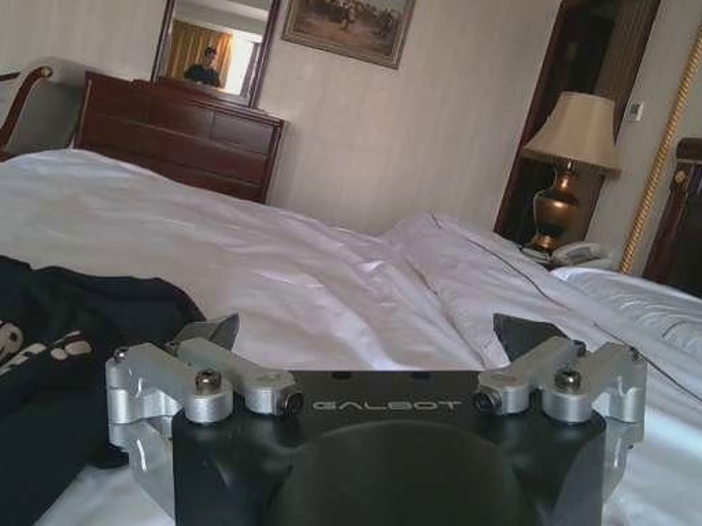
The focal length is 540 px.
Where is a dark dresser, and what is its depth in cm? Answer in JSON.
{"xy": [200, 141], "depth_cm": 314.4}
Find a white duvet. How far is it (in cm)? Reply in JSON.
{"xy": [325, 299], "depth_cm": 88.5}
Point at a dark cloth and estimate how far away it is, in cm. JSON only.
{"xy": [11, 340], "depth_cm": 53.0}
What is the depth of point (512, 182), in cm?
365.1
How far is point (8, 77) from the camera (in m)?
3.437
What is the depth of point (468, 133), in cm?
368.1
